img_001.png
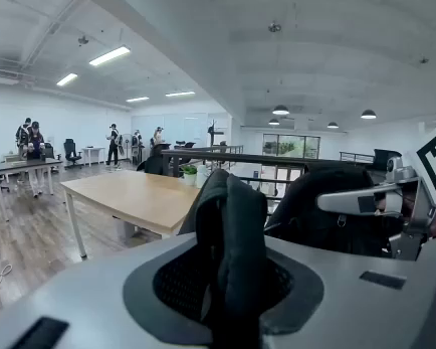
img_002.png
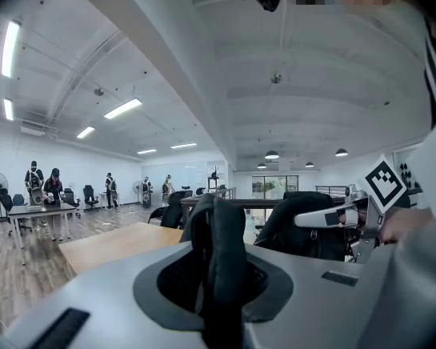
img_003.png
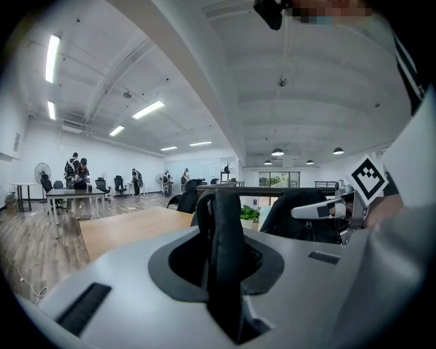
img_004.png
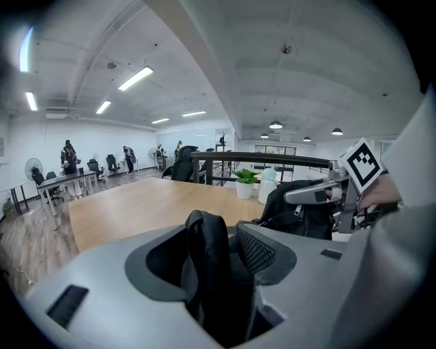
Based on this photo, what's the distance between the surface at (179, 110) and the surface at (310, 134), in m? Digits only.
8.62
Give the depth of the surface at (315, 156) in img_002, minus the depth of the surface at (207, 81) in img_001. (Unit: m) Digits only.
4.22
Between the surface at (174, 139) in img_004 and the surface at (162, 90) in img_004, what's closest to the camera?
surface at (162, 90) in img_004
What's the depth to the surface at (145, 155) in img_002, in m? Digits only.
6.12
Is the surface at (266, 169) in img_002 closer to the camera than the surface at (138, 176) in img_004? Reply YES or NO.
NO
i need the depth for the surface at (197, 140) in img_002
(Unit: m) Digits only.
6.21
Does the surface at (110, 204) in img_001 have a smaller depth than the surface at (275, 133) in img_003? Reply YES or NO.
YES
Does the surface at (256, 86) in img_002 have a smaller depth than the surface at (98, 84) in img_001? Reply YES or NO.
YES
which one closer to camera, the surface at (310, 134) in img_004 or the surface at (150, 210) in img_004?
surface at (150, 210) in img_004
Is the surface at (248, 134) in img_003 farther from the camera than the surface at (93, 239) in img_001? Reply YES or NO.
YES
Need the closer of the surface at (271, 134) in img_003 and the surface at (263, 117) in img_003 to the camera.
surface at (263, 117) in img_003
